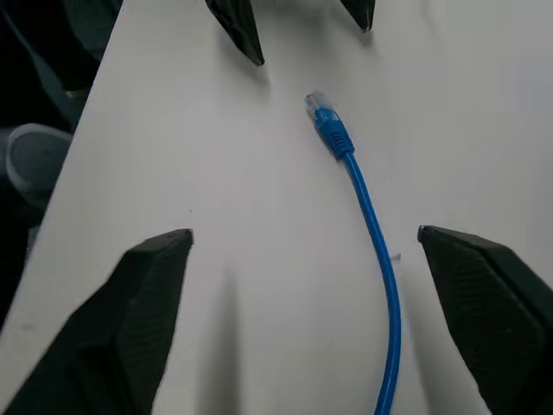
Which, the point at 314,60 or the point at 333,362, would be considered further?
the point at 314,60

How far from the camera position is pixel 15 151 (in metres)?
0.291

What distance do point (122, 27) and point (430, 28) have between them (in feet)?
0.684

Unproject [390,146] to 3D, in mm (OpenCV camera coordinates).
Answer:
(63, -34, 182)

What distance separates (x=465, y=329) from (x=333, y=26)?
0.691 ft

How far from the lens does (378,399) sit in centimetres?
12.6

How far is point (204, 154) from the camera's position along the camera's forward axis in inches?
7.20

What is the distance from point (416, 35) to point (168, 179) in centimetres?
18.6

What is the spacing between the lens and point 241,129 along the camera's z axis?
0.621 ft

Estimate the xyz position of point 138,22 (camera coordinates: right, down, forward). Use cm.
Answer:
(-9.2, -12.9, 23.1)

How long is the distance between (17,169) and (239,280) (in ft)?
0.853

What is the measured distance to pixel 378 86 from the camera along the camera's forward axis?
0.664ft

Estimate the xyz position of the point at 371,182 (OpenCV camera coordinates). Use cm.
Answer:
(4.9, -1.3, 17.1)

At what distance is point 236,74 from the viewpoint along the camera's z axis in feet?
0.681

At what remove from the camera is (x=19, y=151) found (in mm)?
294

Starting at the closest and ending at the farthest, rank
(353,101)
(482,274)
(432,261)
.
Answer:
(482,274) → (432,261) → (353,101)

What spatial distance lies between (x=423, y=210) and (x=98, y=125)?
0.598 ft

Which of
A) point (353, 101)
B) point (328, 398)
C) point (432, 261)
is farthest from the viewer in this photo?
point (353, 101)

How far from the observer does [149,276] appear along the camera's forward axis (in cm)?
7.0

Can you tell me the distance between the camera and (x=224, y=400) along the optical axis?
0.129 meters

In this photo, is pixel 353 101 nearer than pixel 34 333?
No

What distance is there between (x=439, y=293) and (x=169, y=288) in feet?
0.235
